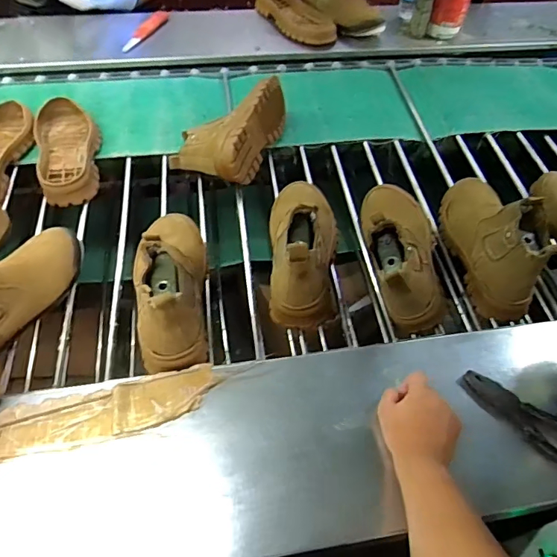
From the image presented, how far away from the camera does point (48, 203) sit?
88.8cm

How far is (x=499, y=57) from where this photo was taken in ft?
4.179

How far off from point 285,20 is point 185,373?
1056 mm

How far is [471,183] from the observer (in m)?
0.815

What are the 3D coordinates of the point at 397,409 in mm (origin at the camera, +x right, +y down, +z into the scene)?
(147, 161, 552)

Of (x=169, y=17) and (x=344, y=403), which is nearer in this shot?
(x=344, y=403)

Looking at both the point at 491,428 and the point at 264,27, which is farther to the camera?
the point at 264,27

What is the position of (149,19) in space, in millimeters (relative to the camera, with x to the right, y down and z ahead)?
(-340, -690, 1279)

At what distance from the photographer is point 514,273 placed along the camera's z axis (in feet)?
2.177

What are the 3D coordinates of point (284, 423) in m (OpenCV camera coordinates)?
(0.009, 0.187, 0.587)

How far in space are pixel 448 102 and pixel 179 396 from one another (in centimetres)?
98.3

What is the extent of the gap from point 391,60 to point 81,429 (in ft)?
3.807

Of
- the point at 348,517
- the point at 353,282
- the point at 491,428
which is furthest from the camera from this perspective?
the point at 353,282

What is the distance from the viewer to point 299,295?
0.653 meters

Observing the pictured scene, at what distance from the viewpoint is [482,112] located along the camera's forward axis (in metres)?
1.110

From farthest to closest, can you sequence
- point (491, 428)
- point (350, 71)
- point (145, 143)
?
point (350, 71) → point (145, 143) → point (491, 428)

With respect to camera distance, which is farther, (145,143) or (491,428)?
(145,143)

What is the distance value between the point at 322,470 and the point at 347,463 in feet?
0.102

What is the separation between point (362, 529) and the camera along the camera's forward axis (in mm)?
505

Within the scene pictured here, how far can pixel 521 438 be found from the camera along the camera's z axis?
0.571 metres

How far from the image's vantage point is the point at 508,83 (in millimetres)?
1194

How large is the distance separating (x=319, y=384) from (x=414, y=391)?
12.8 centimetres

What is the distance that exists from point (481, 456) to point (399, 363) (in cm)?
16.1
